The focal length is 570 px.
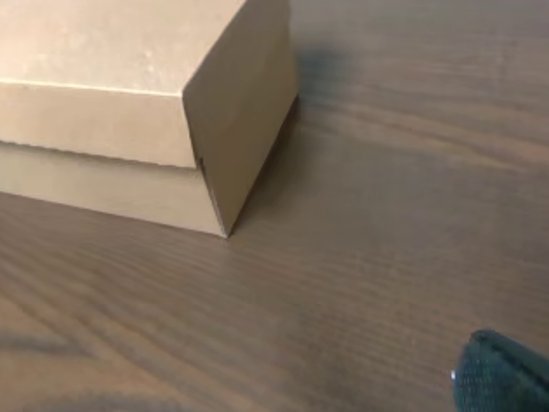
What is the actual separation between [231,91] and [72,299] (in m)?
0.14

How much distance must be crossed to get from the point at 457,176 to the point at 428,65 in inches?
4.12

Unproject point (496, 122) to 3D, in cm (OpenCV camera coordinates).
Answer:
(12.4, -4.8, 34.2)

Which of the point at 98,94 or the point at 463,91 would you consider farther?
the point at 463,91

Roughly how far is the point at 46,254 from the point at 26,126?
0.264ft

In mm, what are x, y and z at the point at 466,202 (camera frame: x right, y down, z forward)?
(95, -2, 305)

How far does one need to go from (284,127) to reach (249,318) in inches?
5.49

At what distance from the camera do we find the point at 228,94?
0.28m

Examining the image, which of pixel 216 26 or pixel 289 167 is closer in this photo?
pixel 216 26

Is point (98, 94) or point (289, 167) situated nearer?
point (98, 94)

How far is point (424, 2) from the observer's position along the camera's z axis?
0.44 m

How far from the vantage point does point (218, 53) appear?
0.26m

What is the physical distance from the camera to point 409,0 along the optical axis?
447 millimetres

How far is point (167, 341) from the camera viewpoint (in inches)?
10.59

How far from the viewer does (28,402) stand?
25.6cm

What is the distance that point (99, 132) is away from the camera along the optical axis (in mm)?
262

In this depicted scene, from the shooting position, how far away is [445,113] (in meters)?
0.35

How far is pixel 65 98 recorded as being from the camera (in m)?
0.26

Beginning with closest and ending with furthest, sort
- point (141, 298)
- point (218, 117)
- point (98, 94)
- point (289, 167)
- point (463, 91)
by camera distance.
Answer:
point (98, 94), point (218, 117), point (141, 298), point (289, 167), point (463, 91)

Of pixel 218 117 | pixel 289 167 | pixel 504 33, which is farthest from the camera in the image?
pixel 504 33

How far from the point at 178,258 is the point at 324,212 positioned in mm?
82

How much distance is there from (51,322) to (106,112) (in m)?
0.12

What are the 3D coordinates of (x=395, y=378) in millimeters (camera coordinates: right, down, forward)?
(48, 70, 246)
